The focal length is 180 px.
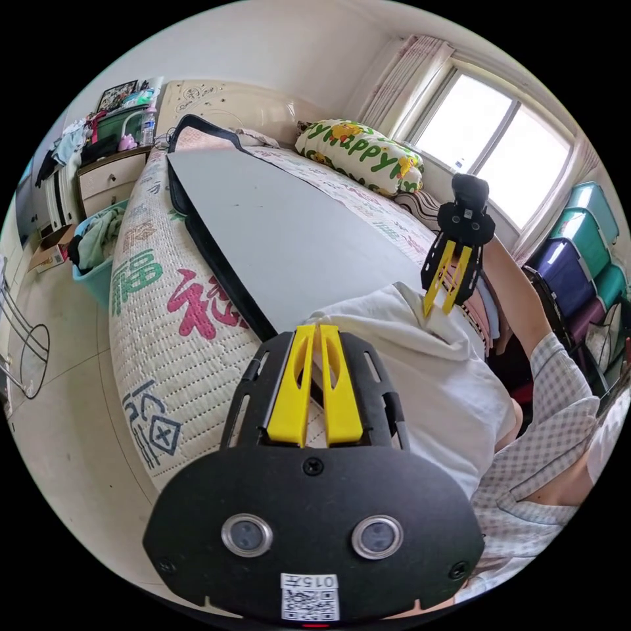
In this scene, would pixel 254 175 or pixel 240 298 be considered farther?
pixel 254 175

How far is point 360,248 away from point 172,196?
499mm

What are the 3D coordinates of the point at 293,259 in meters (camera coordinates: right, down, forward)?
(-0.038, -0.102, 0.290)

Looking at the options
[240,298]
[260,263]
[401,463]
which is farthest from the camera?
[260,263]

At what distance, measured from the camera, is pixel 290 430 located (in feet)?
0.202

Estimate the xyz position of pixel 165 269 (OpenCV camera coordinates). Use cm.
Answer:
(-22.0, -7.6, 20.9)

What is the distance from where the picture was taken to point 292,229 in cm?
34.8

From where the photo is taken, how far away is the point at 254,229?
1.001 ft

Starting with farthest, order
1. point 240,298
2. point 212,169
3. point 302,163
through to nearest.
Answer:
1. point 302,163
2. point 212,169
3. point 240,298

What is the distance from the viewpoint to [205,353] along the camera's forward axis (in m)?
0.172

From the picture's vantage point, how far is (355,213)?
2.013 feet

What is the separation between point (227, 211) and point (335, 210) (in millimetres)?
338

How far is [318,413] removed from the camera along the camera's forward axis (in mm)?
174

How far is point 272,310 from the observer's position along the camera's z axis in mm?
215

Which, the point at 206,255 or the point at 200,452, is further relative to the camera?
the point at 206,255

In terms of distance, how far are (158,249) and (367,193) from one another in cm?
122.5

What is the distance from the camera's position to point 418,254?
0.621m

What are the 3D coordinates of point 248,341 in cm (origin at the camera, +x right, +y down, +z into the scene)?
(-7.6, 2.2, 19.8)

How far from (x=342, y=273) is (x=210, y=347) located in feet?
0.779

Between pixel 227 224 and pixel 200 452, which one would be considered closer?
pixel 200 452

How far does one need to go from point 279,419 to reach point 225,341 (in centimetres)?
15.1

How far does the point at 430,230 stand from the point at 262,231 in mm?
1498

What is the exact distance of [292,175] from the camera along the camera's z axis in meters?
0.678
